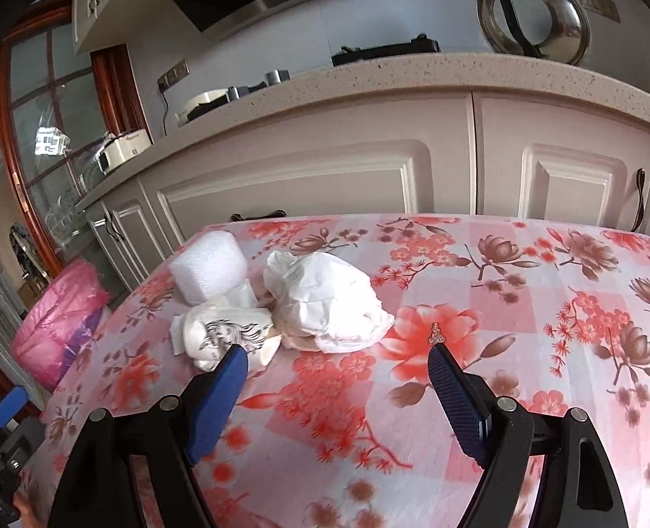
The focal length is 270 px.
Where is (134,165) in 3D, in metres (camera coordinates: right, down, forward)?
(-0.463, -0.244, 0.517)

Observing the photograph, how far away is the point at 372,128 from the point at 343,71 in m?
0.086

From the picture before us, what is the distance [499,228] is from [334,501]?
31.2 cm

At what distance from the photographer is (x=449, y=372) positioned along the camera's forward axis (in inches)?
3.45

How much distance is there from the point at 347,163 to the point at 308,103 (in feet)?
0.339

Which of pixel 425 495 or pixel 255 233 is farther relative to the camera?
pixel 255 233

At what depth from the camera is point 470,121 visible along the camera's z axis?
0.263m

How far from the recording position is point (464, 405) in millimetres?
72

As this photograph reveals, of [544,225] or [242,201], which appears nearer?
[544,225]

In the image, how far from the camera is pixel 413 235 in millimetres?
303

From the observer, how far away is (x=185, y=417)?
0.221 ft

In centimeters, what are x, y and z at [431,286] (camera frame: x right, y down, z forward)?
(9.3, 1.9, 22.8)

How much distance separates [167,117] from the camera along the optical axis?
1126mm

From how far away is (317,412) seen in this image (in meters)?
0.158

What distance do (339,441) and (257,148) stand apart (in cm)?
40.9

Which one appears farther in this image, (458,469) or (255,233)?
(255,233)

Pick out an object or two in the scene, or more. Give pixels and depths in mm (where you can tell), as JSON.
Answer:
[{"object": "pink bag", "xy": [56, 327]}, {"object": "crushed printed paper cup", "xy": [225, 336], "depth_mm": 166}, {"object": "white foam block", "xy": [209, 266], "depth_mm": 258}]

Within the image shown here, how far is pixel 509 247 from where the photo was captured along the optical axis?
0.243 meters
